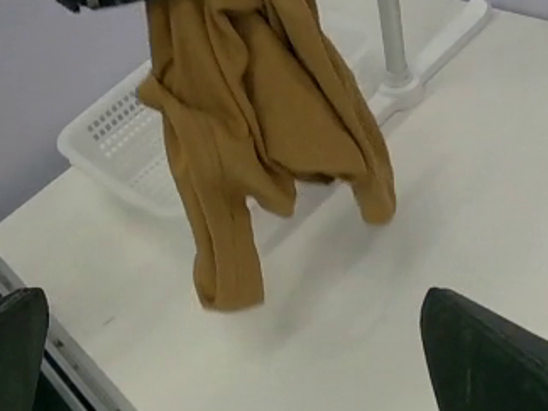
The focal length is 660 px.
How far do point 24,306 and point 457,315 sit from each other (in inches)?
3.34

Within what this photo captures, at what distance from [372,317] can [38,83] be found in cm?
57.0

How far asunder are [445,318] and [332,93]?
14.39 inches

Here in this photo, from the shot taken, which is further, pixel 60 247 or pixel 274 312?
pixel 60 247

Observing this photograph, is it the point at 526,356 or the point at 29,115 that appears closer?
the point at 526,356

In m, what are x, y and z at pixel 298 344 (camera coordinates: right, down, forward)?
(0.023, 0.134, 0.643)

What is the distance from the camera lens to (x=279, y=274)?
70.7 centimetres

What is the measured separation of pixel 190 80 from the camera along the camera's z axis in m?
0.443

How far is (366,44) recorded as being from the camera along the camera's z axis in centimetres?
77.1

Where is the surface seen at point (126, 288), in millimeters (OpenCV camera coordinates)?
(-170, 95, 751)

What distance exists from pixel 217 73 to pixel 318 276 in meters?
0.307

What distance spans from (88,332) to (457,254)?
1.313 feet

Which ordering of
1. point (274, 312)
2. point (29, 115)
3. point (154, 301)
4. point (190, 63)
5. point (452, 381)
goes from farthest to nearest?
point (29, 115)
point (154, 301)
point (274, 312)
point (190, 63)
point (452, 381)

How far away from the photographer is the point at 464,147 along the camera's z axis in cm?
75.9

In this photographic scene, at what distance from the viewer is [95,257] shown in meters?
0.798

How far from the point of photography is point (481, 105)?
2.613 feet

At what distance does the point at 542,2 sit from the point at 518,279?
0.422 m

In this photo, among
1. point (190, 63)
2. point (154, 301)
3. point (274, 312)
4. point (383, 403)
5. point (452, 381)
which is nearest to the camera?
point (452, 381)

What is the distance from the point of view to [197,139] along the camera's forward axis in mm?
464

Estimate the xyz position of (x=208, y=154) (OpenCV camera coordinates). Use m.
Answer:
(-0.047, -0.036, 0.472)

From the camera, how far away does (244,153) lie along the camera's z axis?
18.89 inches

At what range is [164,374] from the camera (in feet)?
2.159

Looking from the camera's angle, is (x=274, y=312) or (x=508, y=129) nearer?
(x=274, y=312)
